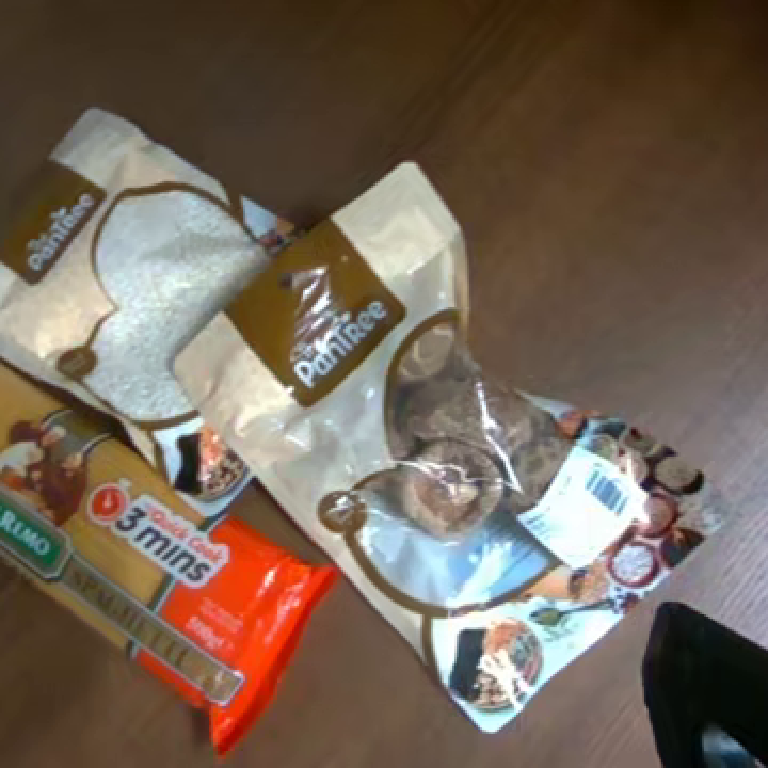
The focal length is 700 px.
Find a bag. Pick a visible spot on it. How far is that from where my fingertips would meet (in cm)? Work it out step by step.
Where the fingertips would meet: pixel (304, 637), depth ≈ 9.5 cm
Bag: pixel (504, 513), depth ≈ 31.9 cm
Forward = object depth - fingertip depth = 31.9 - 9.5 = 22.4 cm
Right of the fingertips ≈ 9.2 cm
Down from the fingertips ≈ 2.5 cm
Total distance = √(forward² + right² + down²) = √(22.4² + 9.2² + 2.5²) = 24.3 cm
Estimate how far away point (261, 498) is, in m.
0.36
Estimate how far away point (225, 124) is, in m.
0.42
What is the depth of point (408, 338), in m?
0.33
